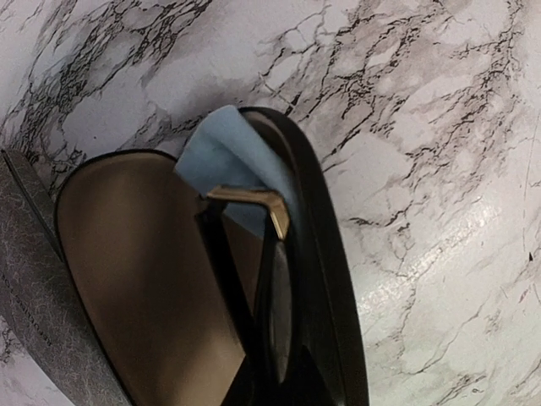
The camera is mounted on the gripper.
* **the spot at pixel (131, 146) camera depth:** 12.5 centimeters
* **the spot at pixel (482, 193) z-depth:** 11.8 centimeters
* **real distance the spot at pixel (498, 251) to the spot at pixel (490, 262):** 0.7 centimeters
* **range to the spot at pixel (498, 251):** 12.0 centimeters
